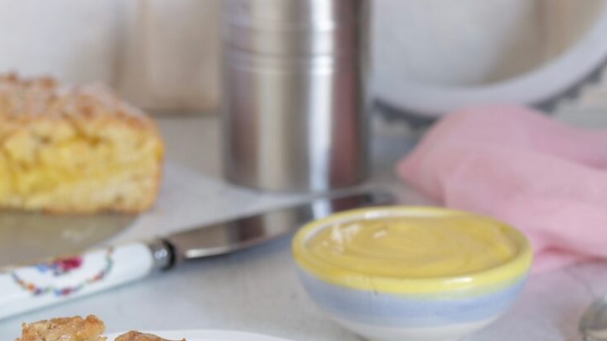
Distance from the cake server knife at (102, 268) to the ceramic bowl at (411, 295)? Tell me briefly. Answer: That's roughly 0.164 m.
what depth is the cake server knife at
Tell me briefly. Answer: 0.815 m from the camera.
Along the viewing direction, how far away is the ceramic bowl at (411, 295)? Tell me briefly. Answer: I'd estimate 0.724 m.
